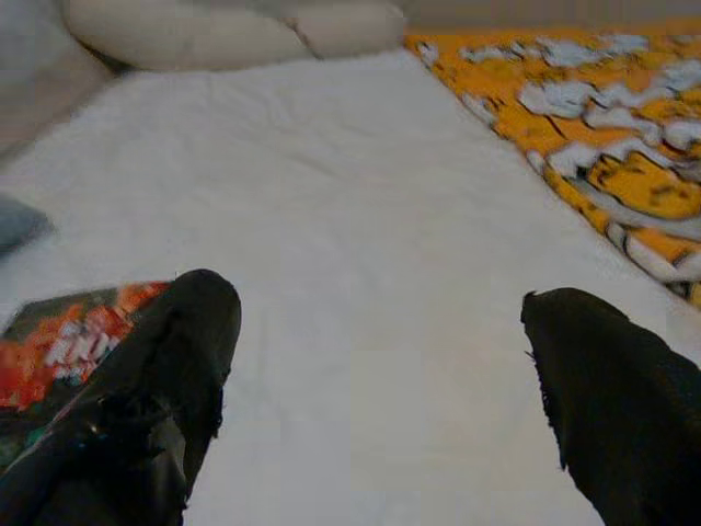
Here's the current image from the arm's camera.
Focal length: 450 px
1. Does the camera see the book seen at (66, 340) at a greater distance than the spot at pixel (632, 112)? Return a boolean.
False
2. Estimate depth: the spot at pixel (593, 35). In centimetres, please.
108.9 centimetres.
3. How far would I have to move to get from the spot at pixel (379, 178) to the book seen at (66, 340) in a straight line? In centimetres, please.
37.9 centimetres.
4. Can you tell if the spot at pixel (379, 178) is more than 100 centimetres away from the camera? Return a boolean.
False
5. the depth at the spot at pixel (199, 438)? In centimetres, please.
7.5 centimetres.
